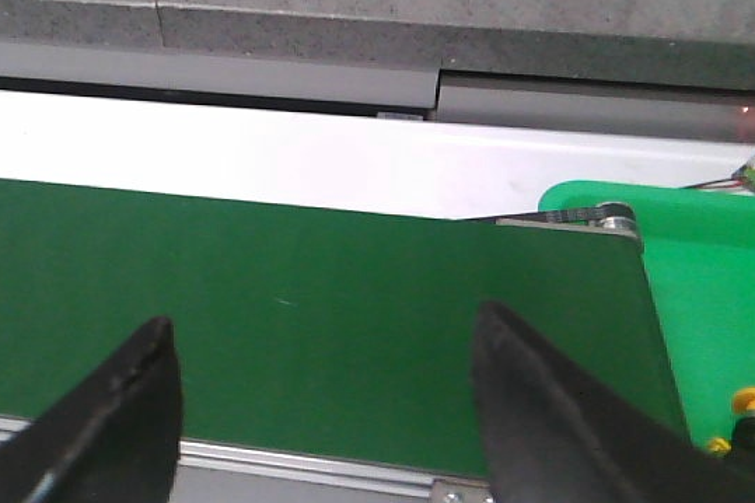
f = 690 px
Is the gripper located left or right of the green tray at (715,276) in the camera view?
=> Left.
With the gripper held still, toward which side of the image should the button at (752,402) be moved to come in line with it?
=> Left.
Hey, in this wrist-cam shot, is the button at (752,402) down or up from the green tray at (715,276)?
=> Down.
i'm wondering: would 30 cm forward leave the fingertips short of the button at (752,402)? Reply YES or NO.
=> NO.
